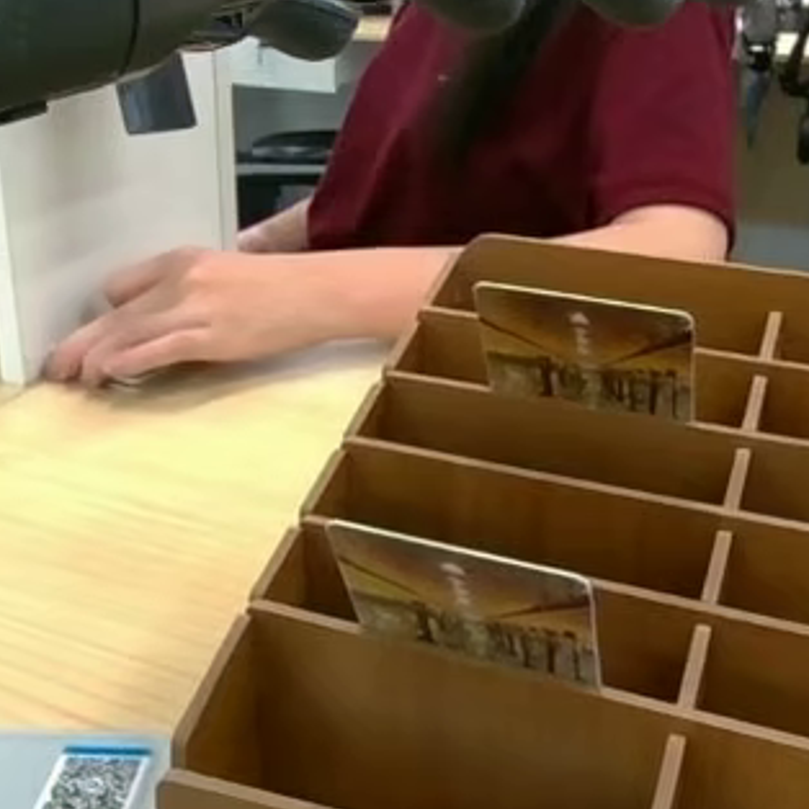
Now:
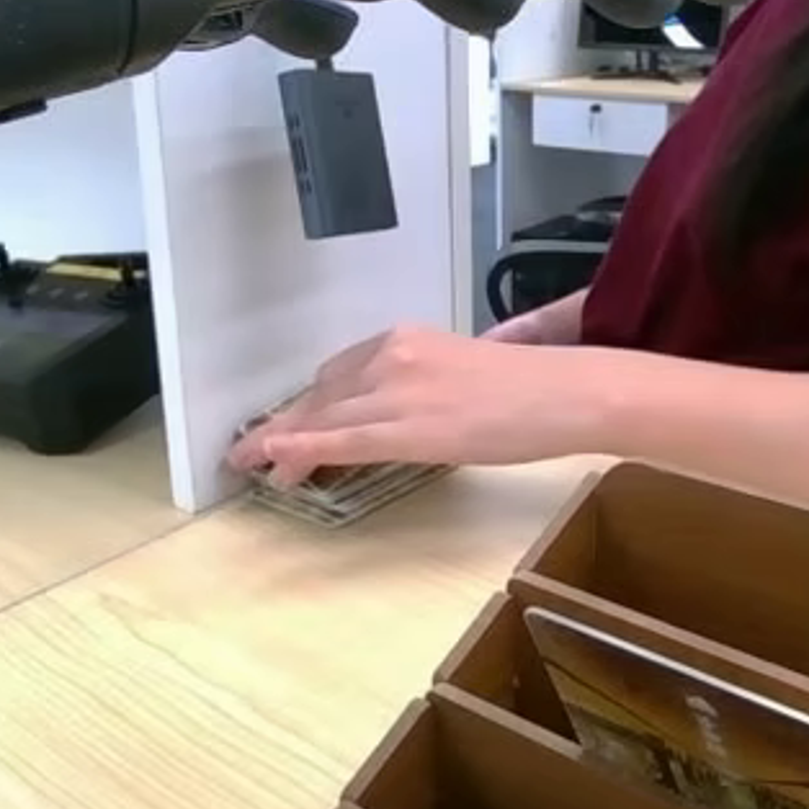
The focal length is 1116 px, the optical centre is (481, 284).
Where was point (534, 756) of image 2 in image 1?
[462, 397]
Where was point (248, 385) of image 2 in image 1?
[64, 273]
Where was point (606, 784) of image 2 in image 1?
[511, 401]
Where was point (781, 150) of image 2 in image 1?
[487, 68]
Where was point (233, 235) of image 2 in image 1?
[47, 135]
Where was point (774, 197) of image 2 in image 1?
[481, 107]
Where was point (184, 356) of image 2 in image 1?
[11, 243]
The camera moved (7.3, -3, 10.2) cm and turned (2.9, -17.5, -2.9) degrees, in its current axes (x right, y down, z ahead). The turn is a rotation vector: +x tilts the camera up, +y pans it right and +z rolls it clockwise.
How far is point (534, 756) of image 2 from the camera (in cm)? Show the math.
Same point in image 1: (462, 397)
Lens distortion: small
Corrected for the turn = (462, 397) rotated by (-2.9, 17.5, 2.9) degrees = (805, 469)
Disparity in y = 469 - 756 = -287 px
Pixels from centre = 469 - 284 = 185 px
Depth = (focal length × move down - pixels from centre × move ahead) / disparity = (1116 × (-3) - 185 × 10.2) / (-287) = (-3348 - 1887) / (-287) = -5235 / (-287) = 18.2 cm
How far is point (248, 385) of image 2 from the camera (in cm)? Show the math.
Same point in image 1: (64, 273)
Lens distortion: small
Corrected for the turn = (64, 273) rotated by (-2.9, 17.5, 2.9) degrees = (422, 317)
Disparity in x = 422 - 248 = 174 px
Pixels from centre = 422 - 481 = -59 px
Depth = (focal length × move right - pixels from centre × move ahead) / disparity = (1116 × 7.3 - (-59) × 10.2) / 174 = (8146.8 - (-601.8)) / 174 = 8748.6 / 174 = 50.3 cm
